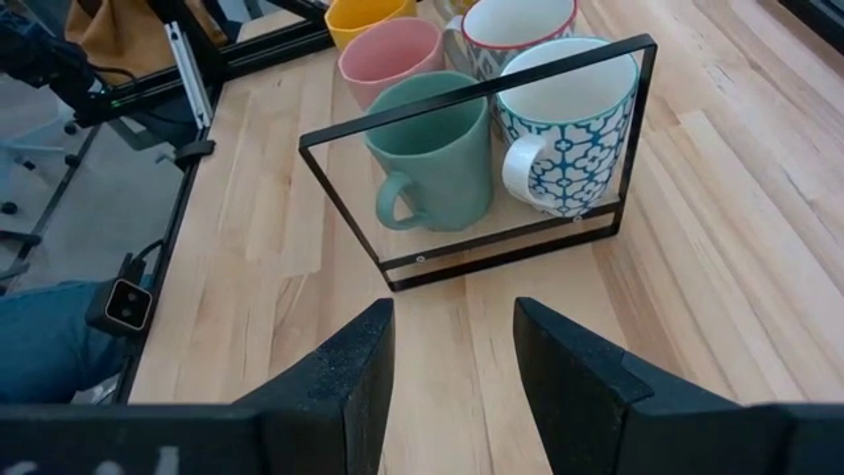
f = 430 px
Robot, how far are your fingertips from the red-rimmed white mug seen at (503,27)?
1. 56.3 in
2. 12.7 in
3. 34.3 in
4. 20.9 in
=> 2. 12.7 in
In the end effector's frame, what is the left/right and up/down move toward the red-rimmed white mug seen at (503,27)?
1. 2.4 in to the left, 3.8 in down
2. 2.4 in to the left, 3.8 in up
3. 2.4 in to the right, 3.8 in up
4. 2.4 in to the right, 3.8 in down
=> 3. 2.4 in to the right, 3.8 in up
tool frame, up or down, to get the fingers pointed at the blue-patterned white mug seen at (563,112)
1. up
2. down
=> 1. up
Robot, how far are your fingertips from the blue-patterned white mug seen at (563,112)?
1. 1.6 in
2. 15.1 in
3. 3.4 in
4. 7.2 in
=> 4. 7.2 in
